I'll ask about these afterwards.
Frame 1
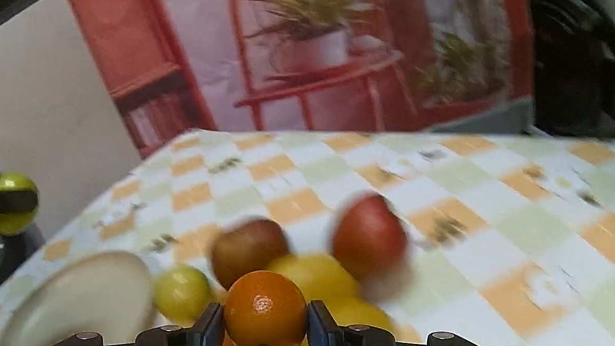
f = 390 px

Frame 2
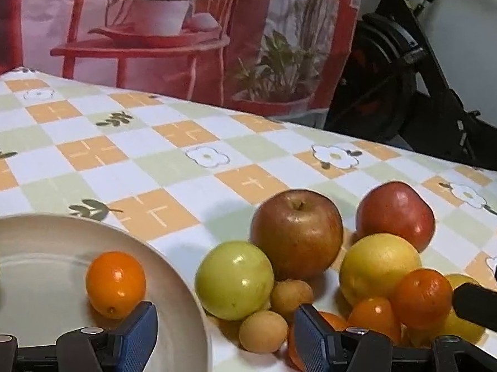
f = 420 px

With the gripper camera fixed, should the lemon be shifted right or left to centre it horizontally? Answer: Left
